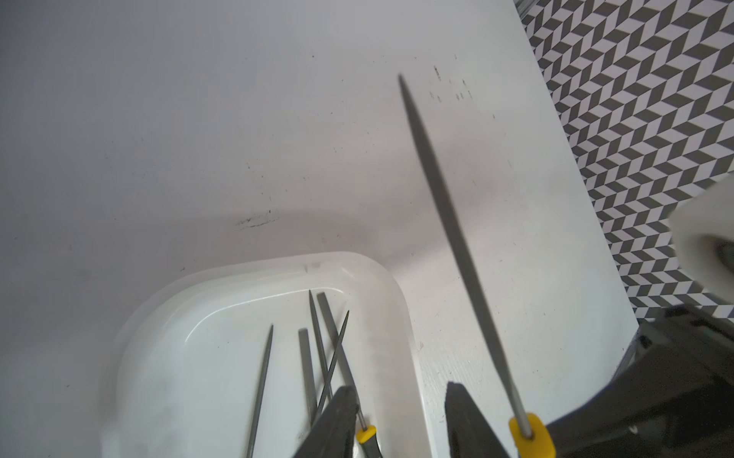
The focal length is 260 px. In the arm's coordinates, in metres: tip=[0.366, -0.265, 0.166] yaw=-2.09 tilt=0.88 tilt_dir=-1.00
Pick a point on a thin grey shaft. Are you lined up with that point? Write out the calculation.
Thin grey shaft: at (266, 357)
Going straight down, the gripper lands at: (294, 347)
Error right in the picture ~ -0.023 m
Error up in the picture ~ -0.006 m
Picture right, in the arm's axes = (cos(yaw), sin(yaw)) = (cos(-2.09), sin(-2.09)) = (-0.496, -0.868)
Picture up, in the arm's axes = (-sin(yaw), cos(yaw)) = (0.868, -0.496)
Move = error right * picture right + error up * picture up = -0.023 * (-0.496, -0.868) + (-0.006) * (0.868, -0.496) = (0.006, 0.023) m
New position = tip + move = (0.366, -0.265) + (0.006, 0.023) = (0.372, -0.242) m
Distance to move = sqrt(0.006**2 + 0.023**2) = 0.024 m
Lined up (within 0.02 m)? 0.024 >= 0.02, so no
